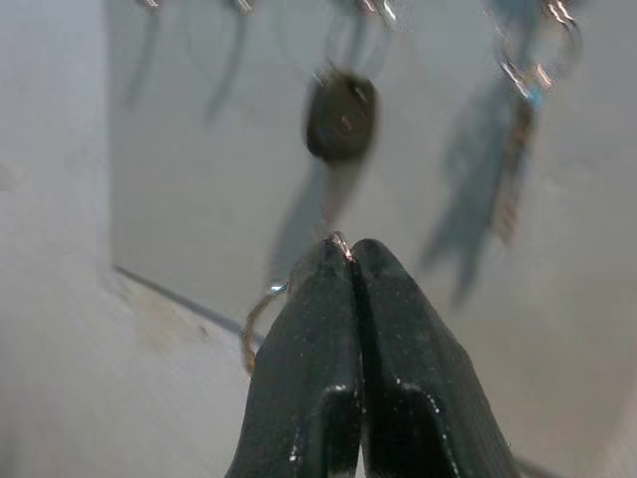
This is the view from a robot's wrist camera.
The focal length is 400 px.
| the spot at x=289, y=197 depth | 183 mm |
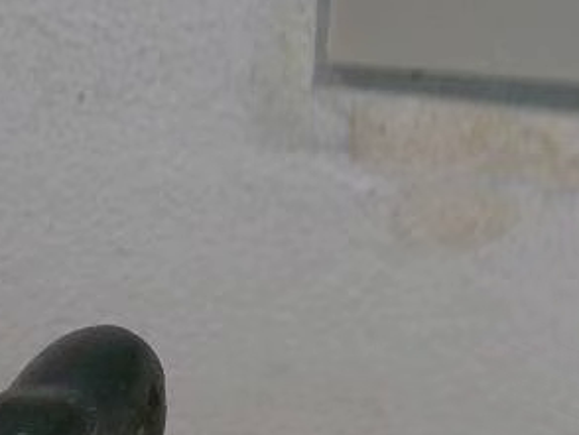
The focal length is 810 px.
| the spot at x=125, y=113 depth | 245 mm |
